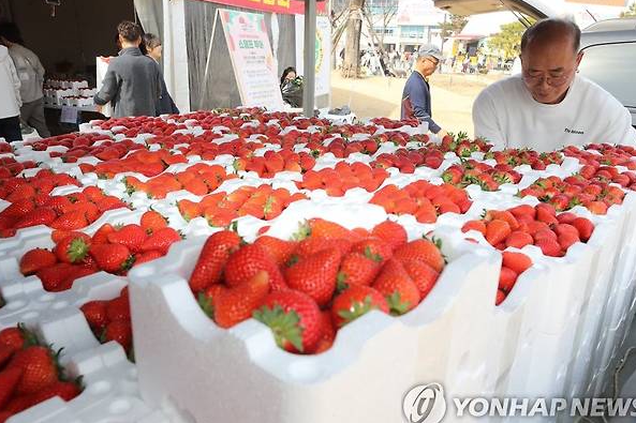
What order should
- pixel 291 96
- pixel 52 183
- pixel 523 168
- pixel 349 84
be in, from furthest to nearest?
pixel 349 84, pixel 291 96, pixel 523 168, pixel 52 183

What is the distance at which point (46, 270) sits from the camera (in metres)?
1.20

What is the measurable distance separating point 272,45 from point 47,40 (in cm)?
501

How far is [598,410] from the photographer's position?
2.11 m

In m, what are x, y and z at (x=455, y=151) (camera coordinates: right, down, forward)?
(0.73, -0.32, 2.63)

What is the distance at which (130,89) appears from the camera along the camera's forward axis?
177 inches

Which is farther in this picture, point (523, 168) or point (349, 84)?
point (349, 84)

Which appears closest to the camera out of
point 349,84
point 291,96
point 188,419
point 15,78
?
point 188,419

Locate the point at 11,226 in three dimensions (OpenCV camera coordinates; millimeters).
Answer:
(-936, 46, 1489)

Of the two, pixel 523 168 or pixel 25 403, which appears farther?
pixel 523 168

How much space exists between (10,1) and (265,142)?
9.96 m

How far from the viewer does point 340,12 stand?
23690mm

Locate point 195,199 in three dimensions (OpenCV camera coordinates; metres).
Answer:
(-0.44, -0.04, 1.76)

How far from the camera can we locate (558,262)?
1271 millimetres

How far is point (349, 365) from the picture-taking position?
595mm

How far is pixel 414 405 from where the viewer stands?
2.57ft

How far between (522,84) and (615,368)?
5.82 feet

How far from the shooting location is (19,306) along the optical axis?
1042 mm

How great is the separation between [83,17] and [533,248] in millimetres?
10894

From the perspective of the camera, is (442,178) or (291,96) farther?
(291,96)

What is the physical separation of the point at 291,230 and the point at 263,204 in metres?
0.64

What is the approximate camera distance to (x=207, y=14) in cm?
757

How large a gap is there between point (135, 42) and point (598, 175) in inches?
153
